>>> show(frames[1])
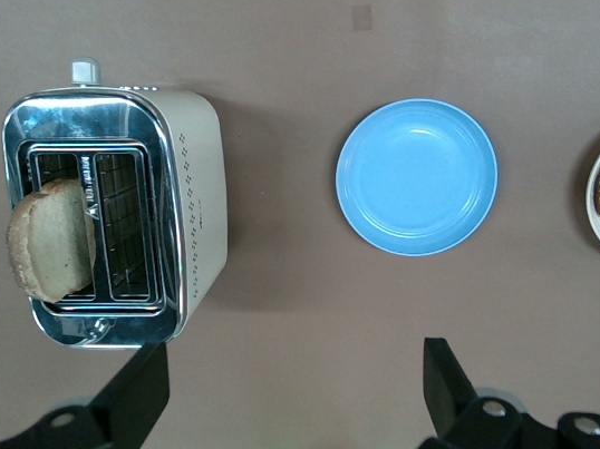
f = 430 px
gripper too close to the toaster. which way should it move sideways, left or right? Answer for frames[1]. right
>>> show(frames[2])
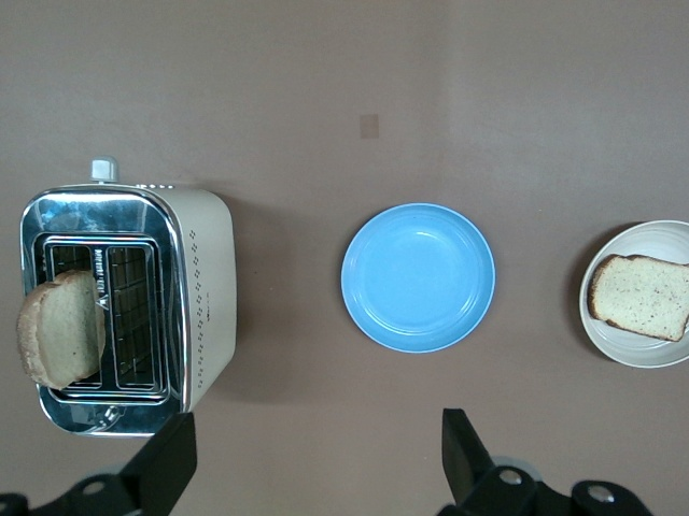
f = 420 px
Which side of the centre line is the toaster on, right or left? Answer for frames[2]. left
